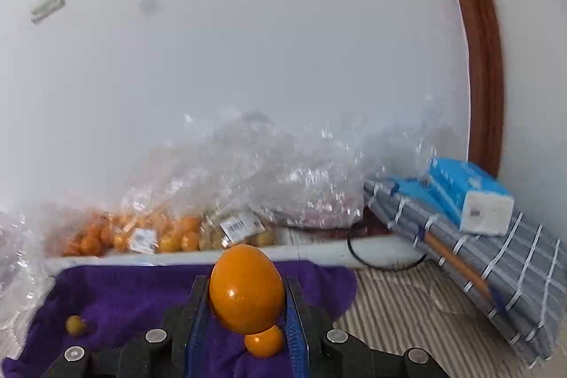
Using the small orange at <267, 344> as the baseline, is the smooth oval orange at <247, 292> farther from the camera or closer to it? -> closer
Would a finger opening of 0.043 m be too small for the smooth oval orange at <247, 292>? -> no
